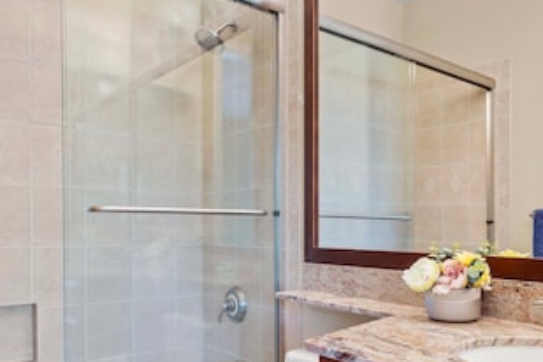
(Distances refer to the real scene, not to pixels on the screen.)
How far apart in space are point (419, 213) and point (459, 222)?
0.15 m

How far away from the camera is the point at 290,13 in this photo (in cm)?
201

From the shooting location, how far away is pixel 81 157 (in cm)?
181

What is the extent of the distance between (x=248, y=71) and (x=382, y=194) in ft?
2.75

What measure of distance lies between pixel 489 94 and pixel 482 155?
0.16m

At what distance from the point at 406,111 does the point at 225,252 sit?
3.17 ft

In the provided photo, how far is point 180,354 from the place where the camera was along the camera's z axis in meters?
2.01

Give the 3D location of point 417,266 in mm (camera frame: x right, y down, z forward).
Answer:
(366, 213, 1177)

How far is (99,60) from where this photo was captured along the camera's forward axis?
1877 mm

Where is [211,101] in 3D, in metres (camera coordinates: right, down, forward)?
(-0.23, -0.32, 2.16)

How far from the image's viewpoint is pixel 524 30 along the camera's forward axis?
1203 millimetres

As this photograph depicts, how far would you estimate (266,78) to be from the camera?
2.08 metres

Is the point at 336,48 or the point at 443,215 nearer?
the point at 443,215

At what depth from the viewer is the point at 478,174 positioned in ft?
4.14

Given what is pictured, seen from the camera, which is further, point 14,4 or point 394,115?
point 14,4

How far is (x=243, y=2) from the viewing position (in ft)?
6.71

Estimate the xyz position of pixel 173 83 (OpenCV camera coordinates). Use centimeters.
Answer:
(-38, -38, 212)

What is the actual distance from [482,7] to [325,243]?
0.90 metres

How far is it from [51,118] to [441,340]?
1859 mm

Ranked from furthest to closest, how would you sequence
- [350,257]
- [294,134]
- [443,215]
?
[294,134] > [350,257] > [443,215]

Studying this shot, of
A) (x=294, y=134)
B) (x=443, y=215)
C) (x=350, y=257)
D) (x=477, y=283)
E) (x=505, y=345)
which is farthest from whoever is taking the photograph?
(x=294, y=134)

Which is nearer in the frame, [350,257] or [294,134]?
[350,257]

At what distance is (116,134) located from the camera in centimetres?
190
